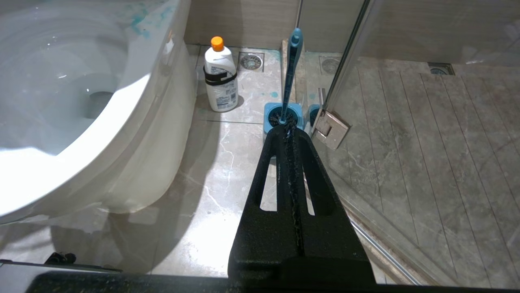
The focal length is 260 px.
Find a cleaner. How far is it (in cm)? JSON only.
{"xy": [220, 77], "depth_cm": 71.2}
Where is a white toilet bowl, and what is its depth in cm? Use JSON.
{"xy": [122, 105], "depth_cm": 38.6}
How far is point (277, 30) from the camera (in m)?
0.902
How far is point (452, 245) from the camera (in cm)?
63.0
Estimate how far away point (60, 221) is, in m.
0.696
